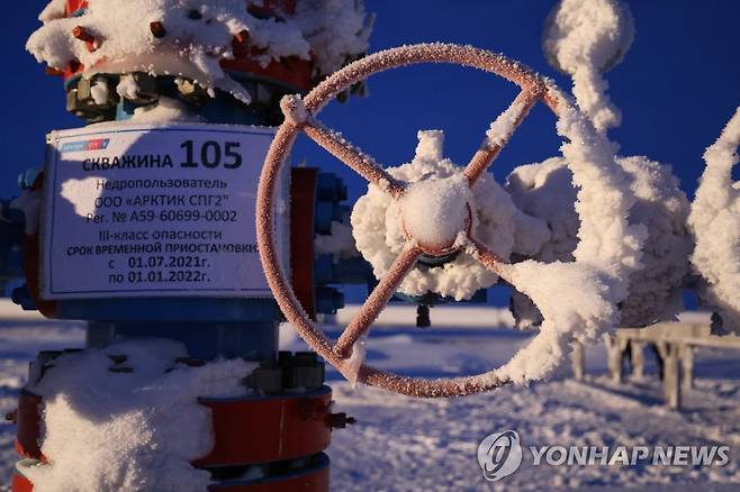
In the real scene, the white information sign at x=153, y=211 and the spot at pixel x=241, y=348 are separated by 23 centimeters, point to point.
In terms of distance to the camera, between the handwheel spoke at x=377, y=300 and the white information sign at x=153, y=211 the larger belongs to the white information sign.
From the viewpoint of this photo, the valve handwheel at x=398, y=192 is 108 centimeters away.
